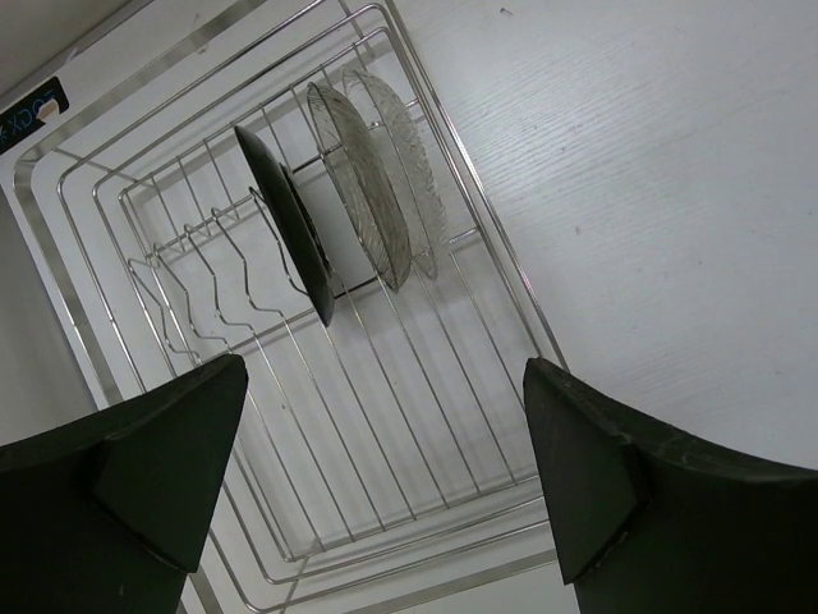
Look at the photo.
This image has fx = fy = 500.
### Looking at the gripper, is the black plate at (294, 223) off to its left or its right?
Left.

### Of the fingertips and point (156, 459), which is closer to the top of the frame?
The fingertips.

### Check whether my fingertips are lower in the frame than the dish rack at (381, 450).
No.

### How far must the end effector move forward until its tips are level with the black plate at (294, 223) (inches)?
5.8 in.

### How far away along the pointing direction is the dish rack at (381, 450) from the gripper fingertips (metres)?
0.100 m.

